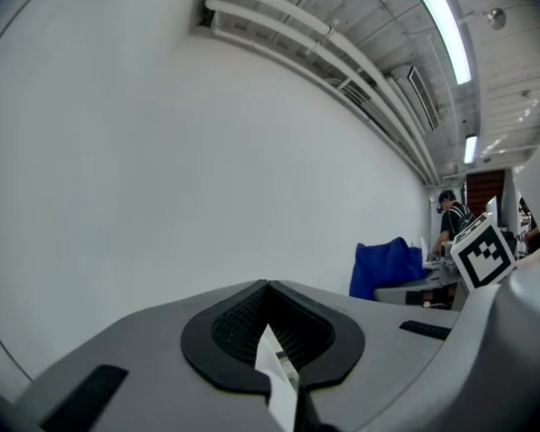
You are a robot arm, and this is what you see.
Checking: how far is point (x=327, y=273) from point (x=280, y=84)? Use cm. Format: JSON
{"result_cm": 166.9}
In terms of distance to the camera, which is greater: point (x=165, y=185) or point (x=343, y=284)? Format: JSON
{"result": "point (x=343, y=284)"}
Point (x=302, y=271) to point (x=343, y=284), how far? Use cm. Format: JSON
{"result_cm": 58.5}
please estimate depth for point (x=280, y=84)
Use cm. Format: JSON
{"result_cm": 100.8}
